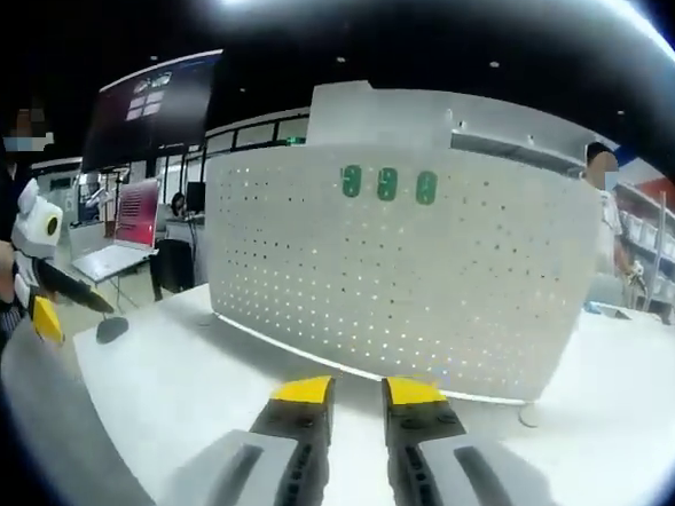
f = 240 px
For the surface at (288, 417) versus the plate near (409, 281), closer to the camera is the surface at (288, 417).
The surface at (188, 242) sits 234.7 cm from the camera.
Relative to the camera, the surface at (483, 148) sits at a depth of 193.4 cm.
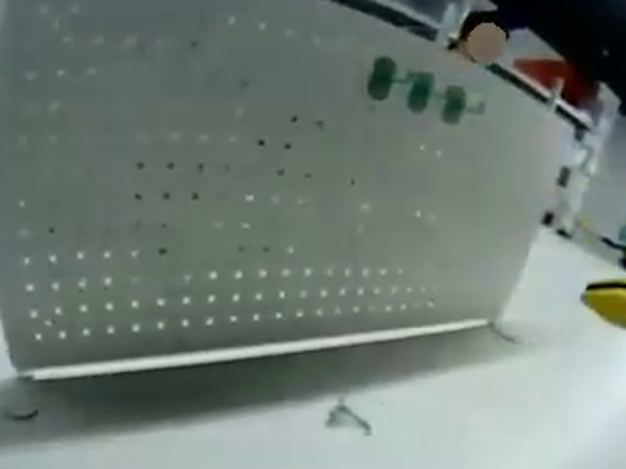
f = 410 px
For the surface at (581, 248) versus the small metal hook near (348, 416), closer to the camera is the small metal hook near (348, 416).
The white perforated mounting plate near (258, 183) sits 37.1 cm from the camera.
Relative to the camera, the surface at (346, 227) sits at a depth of 43.2 cm.
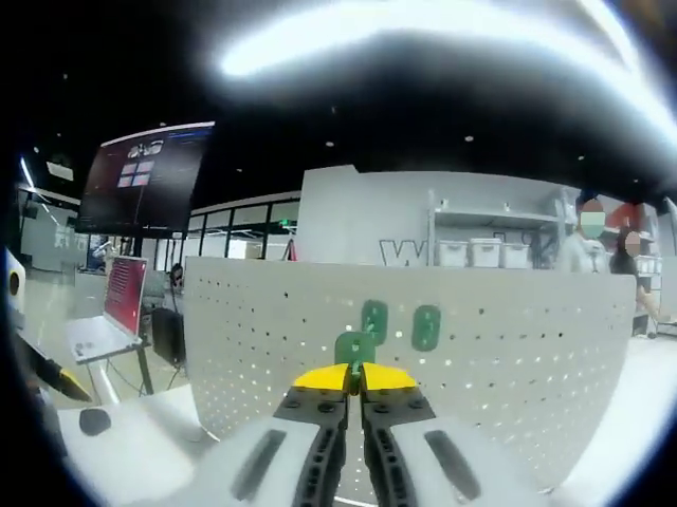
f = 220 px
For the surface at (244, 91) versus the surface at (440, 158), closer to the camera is the surface at (244, 91).
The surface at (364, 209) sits 285.4 cm from the camera.
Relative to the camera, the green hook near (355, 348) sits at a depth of 15.3 cm.
